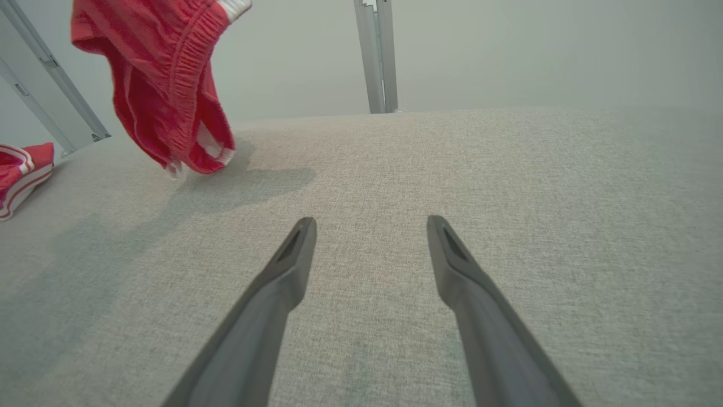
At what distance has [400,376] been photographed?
0.448ft

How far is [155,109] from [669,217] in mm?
392

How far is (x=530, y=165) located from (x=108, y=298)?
351 millimetres

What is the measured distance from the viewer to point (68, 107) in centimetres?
90.0

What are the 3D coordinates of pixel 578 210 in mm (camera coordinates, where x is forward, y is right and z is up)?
(196, 155, -5)

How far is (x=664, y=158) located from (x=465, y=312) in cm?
28.6

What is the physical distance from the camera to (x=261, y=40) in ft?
2.118

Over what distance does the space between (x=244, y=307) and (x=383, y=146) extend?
0.251 meters

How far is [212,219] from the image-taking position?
24.3 centimetres

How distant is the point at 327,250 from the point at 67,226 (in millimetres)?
294

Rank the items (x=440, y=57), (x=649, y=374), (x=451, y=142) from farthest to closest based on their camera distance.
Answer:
(x=440, y=57), (x=451, y=142), (x=649, y=374)

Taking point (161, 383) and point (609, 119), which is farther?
point (609, 119)

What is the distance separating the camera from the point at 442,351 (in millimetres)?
142

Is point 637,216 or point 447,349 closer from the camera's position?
point 447,349

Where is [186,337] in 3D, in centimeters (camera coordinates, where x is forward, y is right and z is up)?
(16.6, -10.7, -8.1)

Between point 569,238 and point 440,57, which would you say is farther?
point 440,57

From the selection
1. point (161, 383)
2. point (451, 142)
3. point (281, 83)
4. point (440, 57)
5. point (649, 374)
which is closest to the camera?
point (649, 374)

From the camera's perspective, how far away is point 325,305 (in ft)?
0.551

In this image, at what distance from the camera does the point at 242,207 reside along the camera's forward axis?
0.816 ft

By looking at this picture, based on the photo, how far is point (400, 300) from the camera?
163mm

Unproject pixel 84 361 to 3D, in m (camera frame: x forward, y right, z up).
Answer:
(0.167, -0.176, -0.100)

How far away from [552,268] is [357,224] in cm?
12.8

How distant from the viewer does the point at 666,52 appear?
1.601ft
